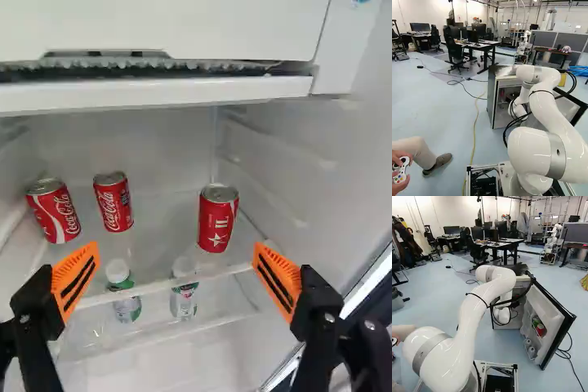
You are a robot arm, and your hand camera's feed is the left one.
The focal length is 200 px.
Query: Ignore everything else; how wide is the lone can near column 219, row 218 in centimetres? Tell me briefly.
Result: Width-wise, the lone can near column 219, row 218 comes in at 5.5 centimetres.
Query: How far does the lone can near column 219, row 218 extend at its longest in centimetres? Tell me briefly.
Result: The longest side of the lone can near column 219, row 218 is approximately 11.1 centimetres.
